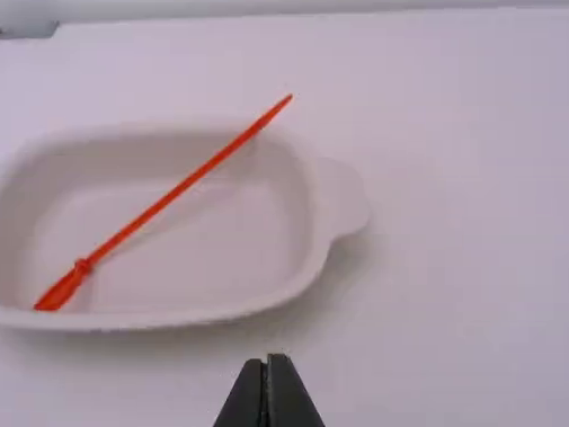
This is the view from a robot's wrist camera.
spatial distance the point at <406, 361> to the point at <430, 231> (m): 0.09
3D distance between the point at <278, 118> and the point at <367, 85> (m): 0.09
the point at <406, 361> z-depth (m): 0.22
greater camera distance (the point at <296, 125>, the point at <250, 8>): point at <250, 8>
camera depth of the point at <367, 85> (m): 0.39
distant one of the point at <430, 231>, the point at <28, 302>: point at <430, 231>
